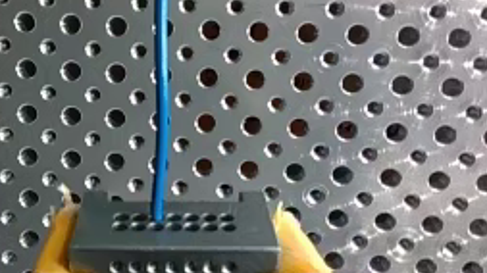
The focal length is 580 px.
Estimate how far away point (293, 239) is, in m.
0.123
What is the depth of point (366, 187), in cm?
25.4
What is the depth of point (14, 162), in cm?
26.6
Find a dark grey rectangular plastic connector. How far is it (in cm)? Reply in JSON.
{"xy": [210, 248], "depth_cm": 11.0}
